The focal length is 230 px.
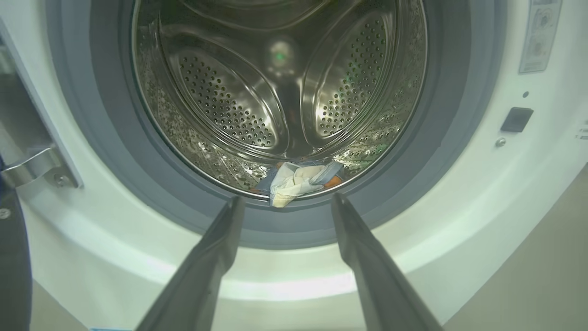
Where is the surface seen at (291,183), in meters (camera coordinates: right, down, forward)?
(-0.008, 0.010, 0.321)

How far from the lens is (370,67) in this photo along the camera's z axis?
1.634 feet

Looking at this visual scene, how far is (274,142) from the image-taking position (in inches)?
22.54

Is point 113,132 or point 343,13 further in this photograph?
point 343,13

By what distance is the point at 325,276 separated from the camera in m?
0.30

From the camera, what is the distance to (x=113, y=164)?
0.19m

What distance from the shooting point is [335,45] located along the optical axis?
46.8 cm

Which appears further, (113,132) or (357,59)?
(357,59)

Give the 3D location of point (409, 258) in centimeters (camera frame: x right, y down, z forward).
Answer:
(14.1, 10.2, 27.9)

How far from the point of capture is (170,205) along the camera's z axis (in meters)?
0.22

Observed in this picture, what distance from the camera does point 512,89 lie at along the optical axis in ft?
0.58

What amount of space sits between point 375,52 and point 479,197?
38.3 centimetres

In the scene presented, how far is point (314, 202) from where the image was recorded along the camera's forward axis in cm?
30.3

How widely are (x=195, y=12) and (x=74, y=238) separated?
0.43m

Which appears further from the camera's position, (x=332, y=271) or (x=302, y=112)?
(x=302, y=112)

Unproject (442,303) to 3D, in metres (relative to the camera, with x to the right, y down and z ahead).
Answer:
(0.227, 0.198, 0.342)

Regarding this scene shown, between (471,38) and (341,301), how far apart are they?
0.32 meters

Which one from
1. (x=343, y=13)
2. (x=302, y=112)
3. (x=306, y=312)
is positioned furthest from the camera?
(x=302, y=112)

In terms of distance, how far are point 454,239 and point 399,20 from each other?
422 mm

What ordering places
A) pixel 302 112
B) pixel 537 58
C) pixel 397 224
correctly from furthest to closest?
pixel 302 112
pixel 397 224
pixel 537 58

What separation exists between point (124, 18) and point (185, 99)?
36.2cm

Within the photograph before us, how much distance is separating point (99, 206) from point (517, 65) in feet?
1.28

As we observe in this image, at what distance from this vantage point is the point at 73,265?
22.9cm
